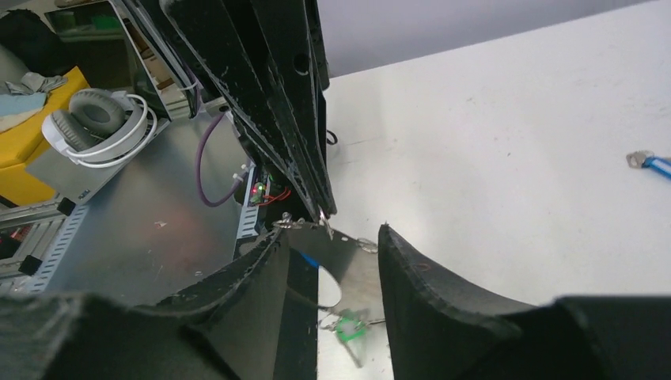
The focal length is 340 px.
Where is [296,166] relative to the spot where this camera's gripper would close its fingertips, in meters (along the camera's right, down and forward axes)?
(-0.019, -0.031, 0.025)

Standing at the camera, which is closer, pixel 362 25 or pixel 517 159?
pixel 517 159

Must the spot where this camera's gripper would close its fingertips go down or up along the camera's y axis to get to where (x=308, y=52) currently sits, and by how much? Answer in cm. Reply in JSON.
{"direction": "up", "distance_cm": 8.1}

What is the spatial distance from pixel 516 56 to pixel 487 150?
23.4 cm

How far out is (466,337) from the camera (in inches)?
1.97

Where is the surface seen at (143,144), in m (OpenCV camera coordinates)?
(-0.388, -0.098, 0.684)

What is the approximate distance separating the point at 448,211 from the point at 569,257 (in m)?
0.138

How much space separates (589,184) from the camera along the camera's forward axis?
16.16 inches

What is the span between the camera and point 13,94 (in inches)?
84.46

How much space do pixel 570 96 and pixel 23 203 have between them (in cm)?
276.2

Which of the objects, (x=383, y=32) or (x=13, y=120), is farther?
(x=13, y=120)

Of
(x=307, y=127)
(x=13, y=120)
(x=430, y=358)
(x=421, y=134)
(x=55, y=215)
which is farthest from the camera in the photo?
(x=13, y=120)

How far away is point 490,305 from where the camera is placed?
0.067m

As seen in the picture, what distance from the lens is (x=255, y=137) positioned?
171mm

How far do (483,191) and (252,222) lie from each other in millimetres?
327

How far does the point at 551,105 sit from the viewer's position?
502 mm

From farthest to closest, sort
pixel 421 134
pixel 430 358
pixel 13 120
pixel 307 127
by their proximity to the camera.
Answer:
pixel 13 120, pixel 421 134, pixel 307 127, pixel 430 358

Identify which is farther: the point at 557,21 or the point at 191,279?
the point at 557,21

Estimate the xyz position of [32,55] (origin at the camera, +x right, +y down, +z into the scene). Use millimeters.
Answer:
(-1978, -891, 2204)

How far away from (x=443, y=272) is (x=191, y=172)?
2.008 ft

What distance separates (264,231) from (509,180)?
342mm

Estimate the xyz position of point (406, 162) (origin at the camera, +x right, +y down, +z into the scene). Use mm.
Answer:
(104, -45, 508)

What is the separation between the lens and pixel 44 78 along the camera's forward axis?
7.351 feet

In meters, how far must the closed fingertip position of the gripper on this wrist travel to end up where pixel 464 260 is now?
0.292

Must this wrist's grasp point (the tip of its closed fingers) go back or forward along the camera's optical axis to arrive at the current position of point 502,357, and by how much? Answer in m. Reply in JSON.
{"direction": "back", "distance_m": 0.103}

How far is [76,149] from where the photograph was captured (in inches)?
26.15

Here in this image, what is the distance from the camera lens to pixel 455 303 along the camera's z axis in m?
0.069
